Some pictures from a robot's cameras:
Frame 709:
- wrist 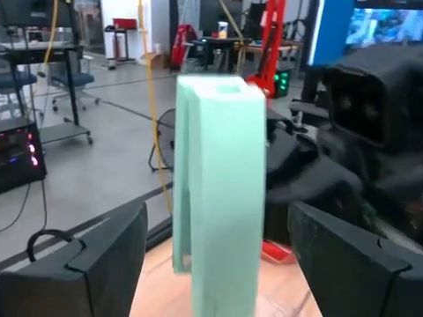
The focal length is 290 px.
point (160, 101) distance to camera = 4.5m
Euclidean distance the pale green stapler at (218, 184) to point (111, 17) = 6.2m
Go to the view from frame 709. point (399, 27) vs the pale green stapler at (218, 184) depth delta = 1.0m
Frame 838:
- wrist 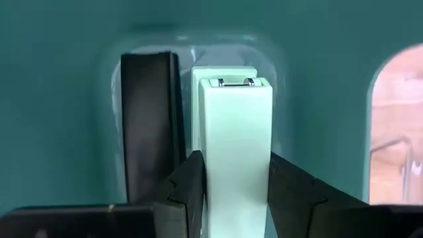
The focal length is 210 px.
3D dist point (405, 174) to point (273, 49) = 0.2m
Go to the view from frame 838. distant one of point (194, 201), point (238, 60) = point (238, 60)
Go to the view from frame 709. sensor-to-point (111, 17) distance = 5.3m
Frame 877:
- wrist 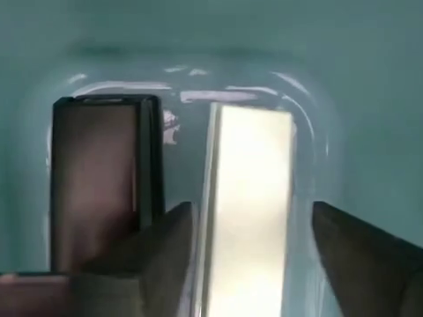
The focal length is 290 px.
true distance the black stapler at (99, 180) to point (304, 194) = 0.1m
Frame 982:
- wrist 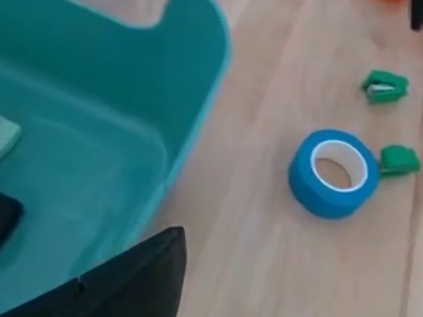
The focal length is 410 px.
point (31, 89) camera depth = 0.3m
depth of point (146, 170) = 0.3m
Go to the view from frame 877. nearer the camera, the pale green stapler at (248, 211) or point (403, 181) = the pale green stapler at (248, 211)
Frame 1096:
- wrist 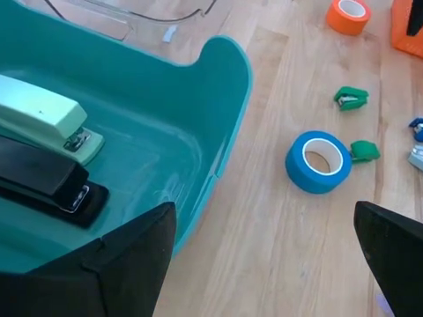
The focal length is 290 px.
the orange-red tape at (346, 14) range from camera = 0.4m
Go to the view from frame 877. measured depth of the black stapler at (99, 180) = 0.1m
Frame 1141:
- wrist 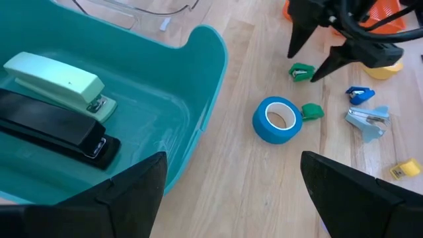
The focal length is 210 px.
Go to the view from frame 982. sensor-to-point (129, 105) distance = 0.3m
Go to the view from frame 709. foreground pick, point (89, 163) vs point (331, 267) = point (331, 267)
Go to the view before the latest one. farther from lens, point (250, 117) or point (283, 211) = point (250, 117)
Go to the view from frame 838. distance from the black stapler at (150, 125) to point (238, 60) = 0.1m
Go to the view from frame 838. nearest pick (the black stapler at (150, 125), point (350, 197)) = point (350, 197)
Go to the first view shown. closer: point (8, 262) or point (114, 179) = point (8, 262)
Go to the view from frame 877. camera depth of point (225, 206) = 0.1m
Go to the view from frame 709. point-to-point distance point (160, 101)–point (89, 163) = 2.0m
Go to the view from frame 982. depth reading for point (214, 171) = 0.3m
